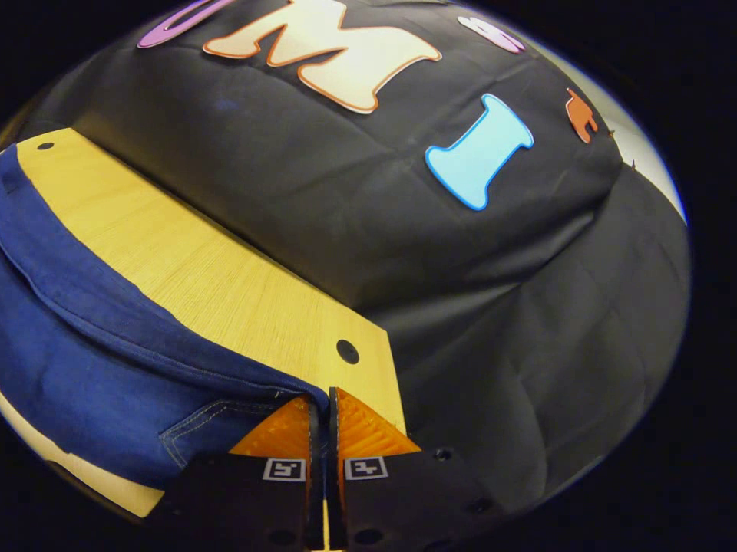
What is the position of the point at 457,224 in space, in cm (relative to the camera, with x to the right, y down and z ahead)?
(17.5, -11.2, 44.3)

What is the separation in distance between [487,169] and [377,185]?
0.212 m

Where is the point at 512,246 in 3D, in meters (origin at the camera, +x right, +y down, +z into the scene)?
(0.365, -0.084, 0.537)

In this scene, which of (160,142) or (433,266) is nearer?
(160,142)

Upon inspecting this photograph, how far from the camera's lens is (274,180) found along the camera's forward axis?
1.033 ft

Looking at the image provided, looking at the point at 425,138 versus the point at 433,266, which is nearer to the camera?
the point at 425,138

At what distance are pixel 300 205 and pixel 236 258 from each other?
151mm

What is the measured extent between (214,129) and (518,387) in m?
0.903

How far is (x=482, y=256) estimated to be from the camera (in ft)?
1.765

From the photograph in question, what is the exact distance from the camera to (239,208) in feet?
1.112

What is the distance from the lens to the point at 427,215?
1.351 ft

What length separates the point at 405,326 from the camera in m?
0.679

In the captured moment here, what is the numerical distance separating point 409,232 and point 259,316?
0.299 meters

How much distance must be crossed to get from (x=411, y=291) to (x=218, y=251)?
424mm

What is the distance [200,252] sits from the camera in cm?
30.6

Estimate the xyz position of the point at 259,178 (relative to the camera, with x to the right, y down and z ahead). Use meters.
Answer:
(-0.152, -0.166, 0.307)

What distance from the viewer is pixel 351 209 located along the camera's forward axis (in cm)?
37.3

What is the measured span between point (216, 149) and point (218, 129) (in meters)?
0.036

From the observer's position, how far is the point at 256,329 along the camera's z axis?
0.996 ft

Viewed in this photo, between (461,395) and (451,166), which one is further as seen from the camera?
(461,395)

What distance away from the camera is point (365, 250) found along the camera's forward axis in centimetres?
44.2
